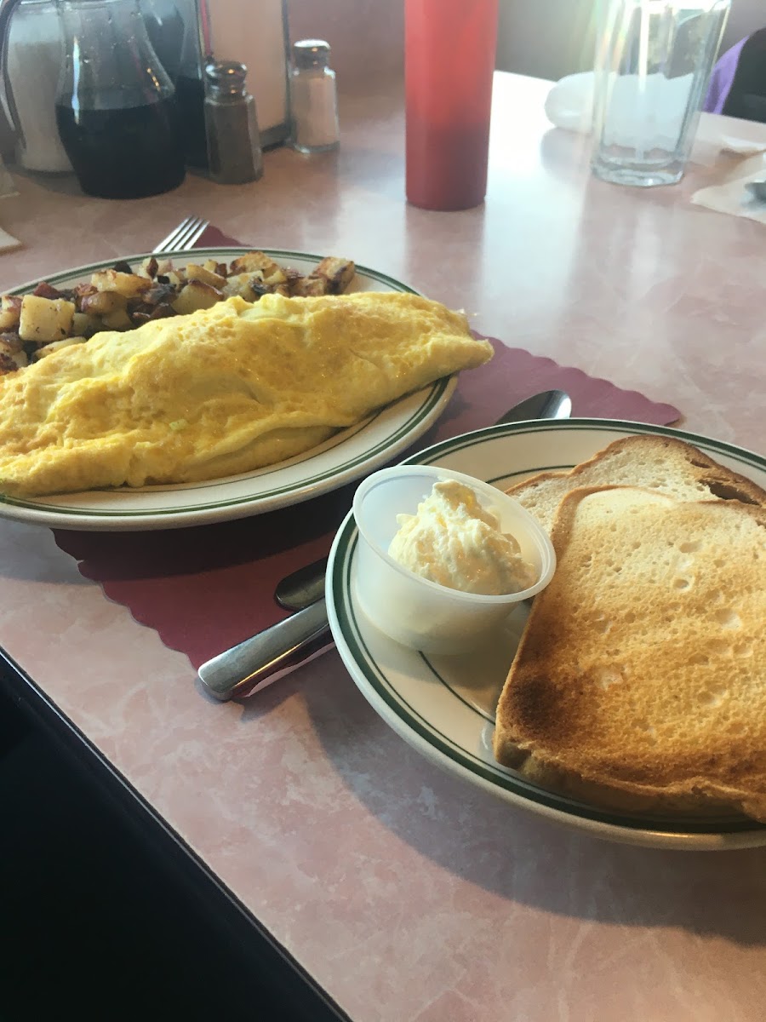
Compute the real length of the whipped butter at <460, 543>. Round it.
At its longest, the whipped butter at <460, 543> measures roughly 0.05m.

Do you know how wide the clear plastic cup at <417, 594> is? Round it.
The clear plastic cup at <417, 594> has a width of 0.06m.

